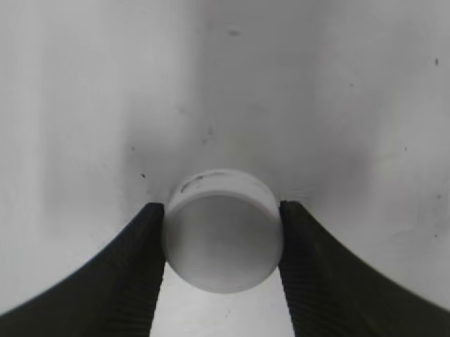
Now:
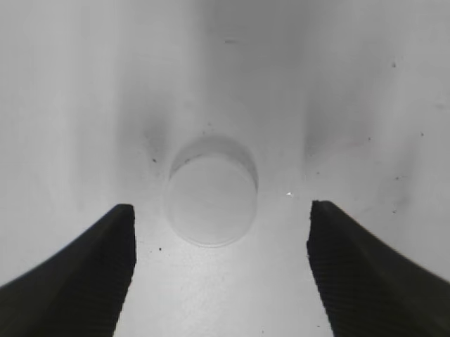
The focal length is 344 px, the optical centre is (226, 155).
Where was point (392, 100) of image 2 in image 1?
[434, 101]
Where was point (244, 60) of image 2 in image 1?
[251, 54]
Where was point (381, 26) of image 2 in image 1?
[422, 9]
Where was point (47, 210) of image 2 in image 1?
[17, 235]
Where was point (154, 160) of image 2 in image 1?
[143, 175]
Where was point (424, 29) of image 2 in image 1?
out of view
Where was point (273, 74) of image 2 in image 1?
[287, 71]
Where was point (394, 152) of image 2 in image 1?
[436, 164]
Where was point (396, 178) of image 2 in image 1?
[438, 196]
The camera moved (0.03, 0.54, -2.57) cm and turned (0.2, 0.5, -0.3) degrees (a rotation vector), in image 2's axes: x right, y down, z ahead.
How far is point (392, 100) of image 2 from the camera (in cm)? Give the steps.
Match in image 1: (434, 101)
Lens distortion: small
Corrected for the turn = (434, 101) rotated by (-0.2, -0.5, 0.3) degrees = (430, 104)
Disparity in x = 430 - 392 = 38 px
Pixels from centre = 430 - 226 = 204 px
Depth = (focal length × move right - pixels from centre × move ahead) / disparity = (344 × 0.03 - 204 × (-2.57)) / 38 = (10.32 - (-524.28)) / 38 = 534.6 / 38 = 14.1 cm
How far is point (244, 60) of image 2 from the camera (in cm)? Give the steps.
Match in image 1: (251, 54)
Lens distortion: small
Corrected for the turn = (251, 54) rotated by (-0.2, -0.5, 0.3) degrees = (248, 55)
Disparity in y = 55 - 60 = -5 px, too small to triangulate
Depth by eye ≈ 13.8 cm
